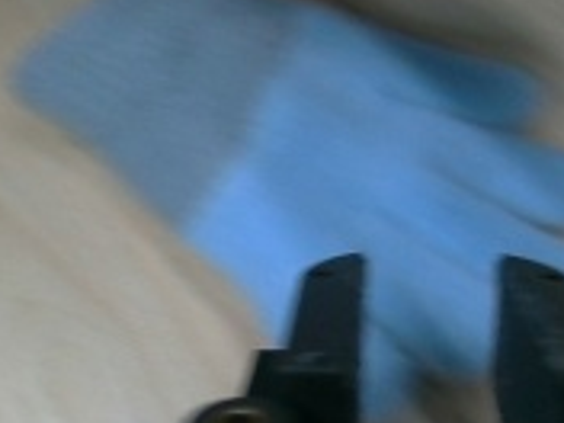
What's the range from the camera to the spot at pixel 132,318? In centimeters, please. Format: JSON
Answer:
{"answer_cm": 14.3}
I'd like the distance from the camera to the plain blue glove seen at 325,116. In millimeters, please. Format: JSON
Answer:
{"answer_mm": 158}
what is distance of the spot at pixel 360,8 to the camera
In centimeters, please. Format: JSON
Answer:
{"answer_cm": 18.2}
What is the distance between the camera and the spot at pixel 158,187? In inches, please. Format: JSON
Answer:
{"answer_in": 6.3}
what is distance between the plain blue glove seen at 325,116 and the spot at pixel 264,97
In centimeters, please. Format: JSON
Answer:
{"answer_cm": 1.6}
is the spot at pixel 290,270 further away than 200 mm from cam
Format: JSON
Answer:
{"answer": false}
